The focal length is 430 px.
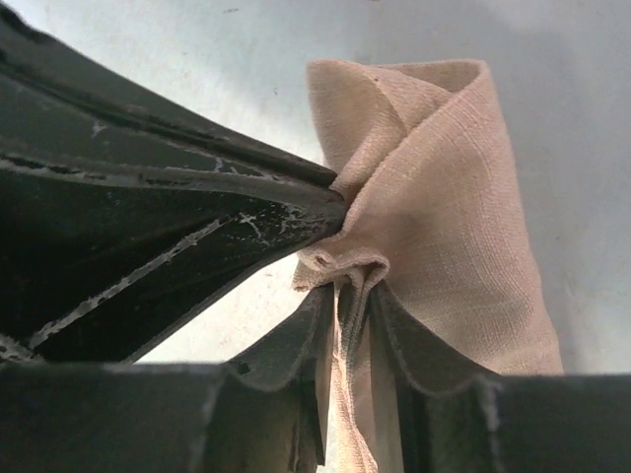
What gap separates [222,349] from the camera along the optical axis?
0.221 meters

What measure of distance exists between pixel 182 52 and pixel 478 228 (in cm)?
14.8

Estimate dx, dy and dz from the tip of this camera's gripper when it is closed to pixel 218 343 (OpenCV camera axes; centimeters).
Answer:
(-6.1, 3.7, 7.2)

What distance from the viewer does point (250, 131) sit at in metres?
0.182

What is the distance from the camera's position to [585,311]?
0.448 feet

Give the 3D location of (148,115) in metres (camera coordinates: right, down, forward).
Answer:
(-0.033, -0.024, 0.089)

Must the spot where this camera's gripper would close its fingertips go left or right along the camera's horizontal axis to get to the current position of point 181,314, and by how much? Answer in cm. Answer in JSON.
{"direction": "left", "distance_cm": 4.7}

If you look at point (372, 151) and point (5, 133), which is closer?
point (5, 133)

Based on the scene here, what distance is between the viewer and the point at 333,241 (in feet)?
0.417

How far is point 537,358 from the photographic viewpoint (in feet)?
0.409

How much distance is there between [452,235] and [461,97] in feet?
0.123

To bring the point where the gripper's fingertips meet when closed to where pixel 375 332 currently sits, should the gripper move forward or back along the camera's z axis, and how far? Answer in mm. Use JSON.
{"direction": "back", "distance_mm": 39}

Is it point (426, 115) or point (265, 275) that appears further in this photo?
point (265, 275)

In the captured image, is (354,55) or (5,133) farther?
(354,55)

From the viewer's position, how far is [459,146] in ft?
0.355

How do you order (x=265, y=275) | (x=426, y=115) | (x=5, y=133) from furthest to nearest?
(x=265, y=275), (x=426, y=115), (x=5, y=133)

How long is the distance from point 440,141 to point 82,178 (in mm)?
80

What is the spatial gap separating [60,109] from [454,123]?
8.5 centimetres

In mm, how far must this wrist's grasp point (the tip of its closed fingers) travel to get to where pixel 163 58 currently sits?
133

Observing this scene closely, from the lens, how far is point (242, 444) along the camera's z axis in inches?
1.59

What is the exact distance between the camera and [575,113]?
4.94 inches

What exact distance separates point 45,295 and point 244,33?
5.00 inches

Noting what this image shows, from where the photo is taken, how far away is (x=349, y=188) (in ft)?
0.392

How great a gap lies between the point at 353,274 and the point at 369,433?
0.053 meters

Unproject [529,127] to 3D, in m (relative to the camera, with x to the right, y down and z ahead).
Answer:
(0.070, -0.036, 0.132)

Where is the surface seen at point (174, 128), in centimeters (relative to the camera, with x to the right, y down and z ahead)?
(-2.9, -2.3, 9.2)

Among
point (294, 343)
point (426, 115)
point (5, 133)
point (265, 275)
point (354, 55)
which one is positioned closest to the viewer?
point (5, 133)
